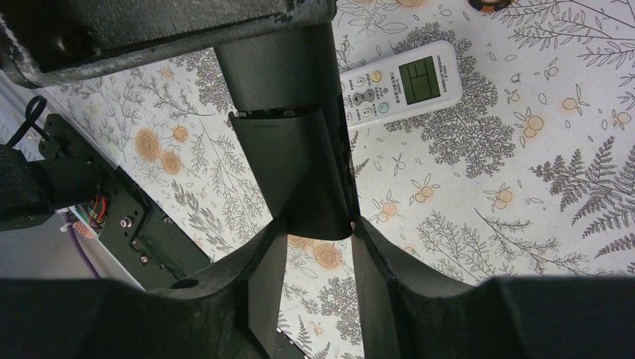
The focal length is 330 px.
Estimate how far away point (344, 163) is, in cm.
12.9
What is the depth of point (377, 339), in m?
0.079
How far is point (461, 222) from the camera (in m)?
0.276
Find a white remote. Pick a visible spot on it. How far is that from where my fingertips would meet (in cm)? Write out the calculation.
Where the fingertips would meet: at (318, 223), depth ≈ 14.9 cm
White remote: at (404, 86), depth ≈ 25.3 cm
Forward = object depth − fingertip depth = 25.3 − 14.9 = 10.4 cm
Right of the fingertips ≈ 6.7 cm
Down from the fingertips ≈ -9.4 cm
Total distance = √(forward² + right² + down²) = √(10.4² + 6.7² + (-9.4)²) = 15.5 cm
